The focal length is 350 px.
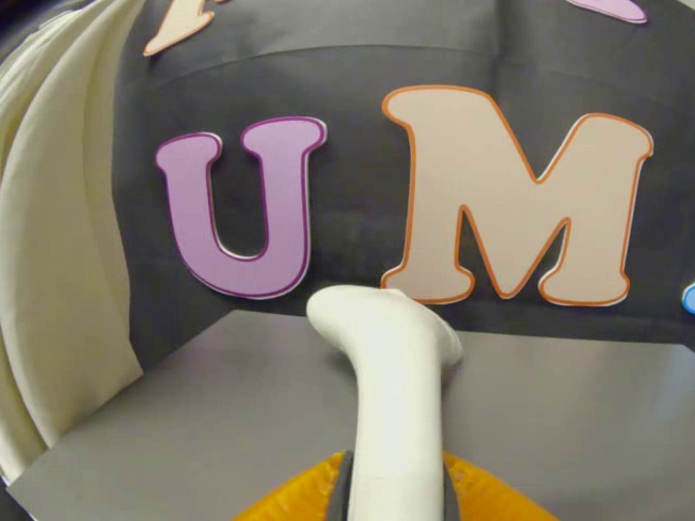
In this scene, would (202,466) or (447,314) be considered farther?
(447,314)

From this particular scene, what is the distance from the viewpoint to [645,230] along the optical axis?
1.095 feet

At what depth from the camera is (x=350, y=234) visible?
0.431 m

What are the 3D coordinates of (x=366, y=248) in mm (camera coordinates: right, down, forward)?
(23, -18, 430)

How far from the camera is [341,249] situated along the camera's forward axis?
1.441 ft

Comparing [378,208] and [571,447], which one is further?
[378,208]

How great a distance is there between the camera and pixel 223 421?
0.184 metres

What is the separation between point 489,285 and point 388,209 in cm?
16.3

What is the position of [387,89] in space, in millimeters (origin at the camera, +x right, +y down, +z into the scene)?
(38, -244, 379)

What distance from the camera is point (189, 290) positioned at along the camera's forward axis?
522 millimetres

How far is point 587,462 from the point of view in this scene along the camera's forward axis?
0.394 ft

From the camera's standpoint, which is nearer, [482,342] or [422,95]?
[482,342]

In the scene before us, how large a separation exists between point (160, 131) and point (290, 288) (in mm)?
369

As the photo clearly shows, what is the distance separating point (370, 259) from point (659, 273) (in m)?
0.401

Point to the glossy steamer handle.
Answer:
(392, 478)

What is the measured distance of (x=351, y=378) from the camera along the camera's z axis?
240mm

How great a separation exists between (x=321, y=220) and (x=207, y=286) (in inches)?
8.72

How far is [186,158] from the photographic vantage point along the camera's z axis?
467mm
